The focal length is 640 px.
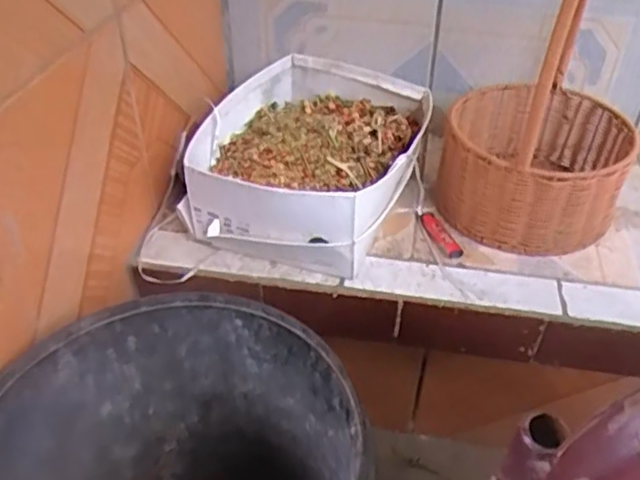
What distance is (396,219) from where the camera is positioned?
2.622ft

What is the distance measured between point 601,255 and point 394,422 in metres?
0.358

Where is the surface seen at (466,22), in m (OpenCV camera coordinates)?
(0.196, -0.293, 0.853)

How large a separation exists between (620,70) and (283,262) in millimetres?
537

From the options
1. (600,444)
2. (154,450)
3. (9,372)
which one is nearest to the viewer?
(600,444)

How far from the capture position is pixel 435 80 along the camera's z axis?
925 mm

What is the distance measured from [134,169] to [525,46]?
1.780 feet

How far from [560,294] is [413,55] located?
40.7 cm

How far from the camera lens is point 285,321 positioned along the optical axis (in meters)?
0.560

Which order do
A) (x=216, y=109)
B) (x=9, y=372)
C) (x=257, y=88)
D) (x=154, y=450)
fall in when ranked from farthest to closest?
(x=257, y=88) → (x=216, y=109) → (x=154, y=450) → (x=9, y=372)

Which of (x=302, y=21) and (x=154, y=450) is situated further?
(x=302, y=21)

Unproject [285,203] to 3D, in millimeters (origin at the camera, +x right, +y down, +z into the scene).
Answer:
(-36, -37, 664)

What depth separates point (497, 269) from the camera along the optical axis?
0.731 metres

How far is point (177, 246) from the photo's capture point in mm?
772

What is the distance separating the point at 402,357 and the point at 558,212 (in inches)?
10.42

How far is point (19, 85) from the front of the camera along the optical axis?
51.4 centimetres

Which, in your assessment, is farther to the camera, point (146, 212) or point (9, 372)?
point (146, 212)

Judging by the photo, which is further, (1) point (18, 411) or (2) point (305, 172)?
(2) point (305, 172)

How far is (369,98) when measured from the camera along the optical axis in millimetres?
877

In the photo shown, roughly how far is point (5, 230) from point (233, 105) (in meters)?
0.363

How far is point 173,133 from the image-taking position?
0.802m

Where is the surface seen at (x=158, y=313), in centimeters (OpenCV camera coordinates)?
(-14.8, 6.8, 59.1)

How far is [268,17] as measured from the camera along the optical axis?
930 millimetres
